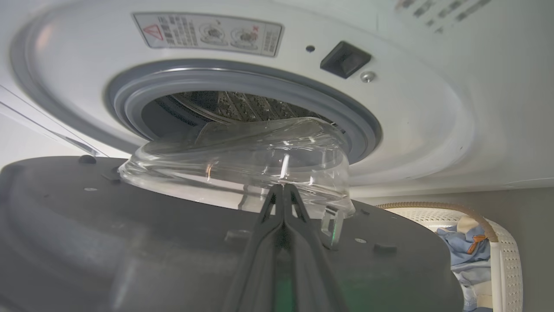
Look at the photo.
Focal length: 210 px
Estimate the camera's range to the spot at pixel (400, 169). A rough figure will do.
~0.29 metres

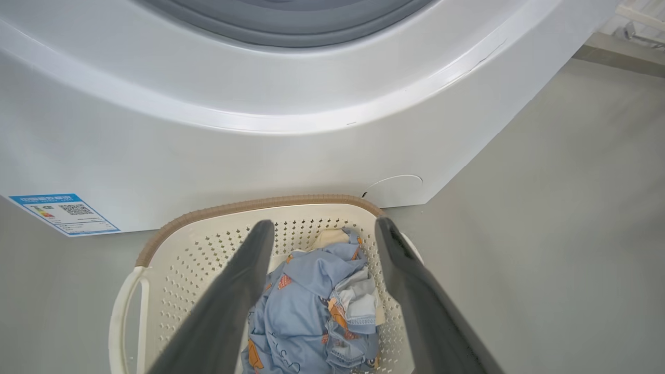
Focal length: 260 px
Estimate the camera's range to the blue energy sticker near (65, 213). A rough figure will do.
~0.29 metres

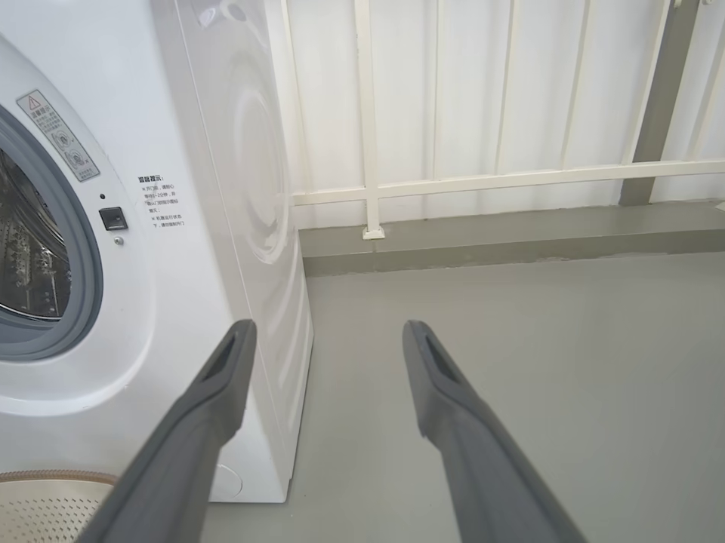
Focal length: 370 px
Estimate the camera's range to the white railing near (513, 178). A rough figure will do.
~1.15 metres

